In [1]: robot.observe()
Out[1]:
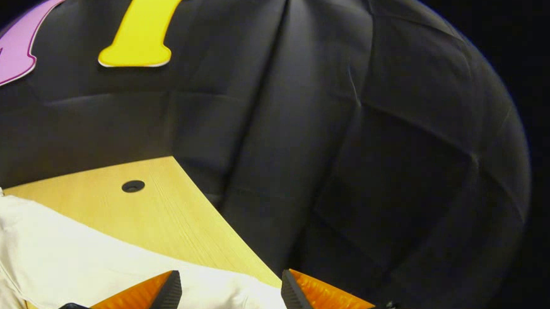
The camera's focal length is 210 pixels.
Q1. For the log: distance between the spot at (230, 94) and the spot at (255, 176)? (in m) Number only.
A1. 0.282

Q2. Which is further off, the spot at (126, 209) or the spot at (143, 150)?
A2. spot at (143, 150)

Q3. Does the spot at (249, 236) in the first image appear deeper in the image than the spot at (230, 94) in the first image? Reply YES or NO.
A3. YES

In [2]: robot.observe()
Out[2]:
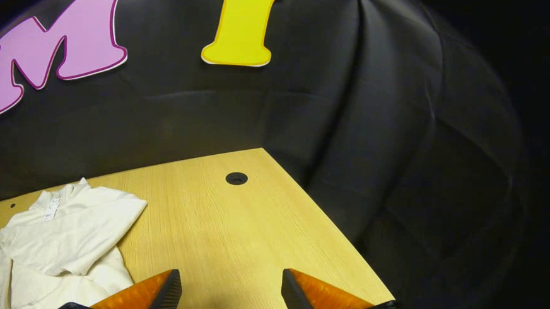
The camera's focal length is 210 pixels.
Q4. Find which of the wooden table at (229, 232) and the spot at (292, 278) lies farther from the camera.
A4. wooden table at (229, 232)

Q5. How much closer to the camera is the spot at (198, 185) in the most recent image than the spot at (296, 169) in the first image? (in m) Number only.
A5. 0.124

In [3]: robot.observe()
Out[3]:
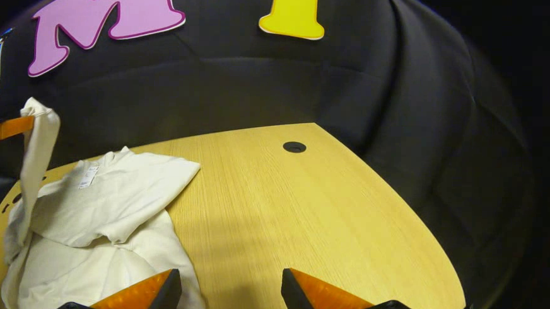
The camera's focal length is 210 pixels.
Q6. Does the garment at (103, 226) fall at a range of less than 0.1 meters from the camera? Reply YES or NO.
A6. NO

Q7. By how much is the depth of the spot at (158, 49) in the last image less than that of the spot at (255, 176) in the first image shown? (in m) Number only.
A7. 0.277

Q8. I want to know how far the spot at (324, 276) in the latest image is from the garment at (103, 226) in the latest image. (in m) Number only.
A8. 0.285

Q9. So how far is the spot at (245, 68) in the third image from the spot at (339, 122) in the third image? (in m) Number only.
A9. 0.356

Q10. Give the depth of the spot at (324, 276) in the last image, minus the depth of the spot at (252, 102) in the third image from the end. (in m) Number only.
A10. -0.387

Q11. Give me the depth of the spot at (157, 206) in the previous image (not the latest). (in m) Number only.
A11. 0.352

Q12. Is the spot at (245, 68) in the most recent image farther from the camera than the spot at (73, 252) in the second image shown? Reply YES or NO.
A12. YES

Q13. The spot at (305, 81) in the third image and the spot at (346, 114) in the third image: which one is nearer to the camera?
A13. spot at (305, 81) in the third image

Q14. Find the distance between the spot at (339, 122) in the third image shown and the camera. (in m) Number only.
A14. 0.640

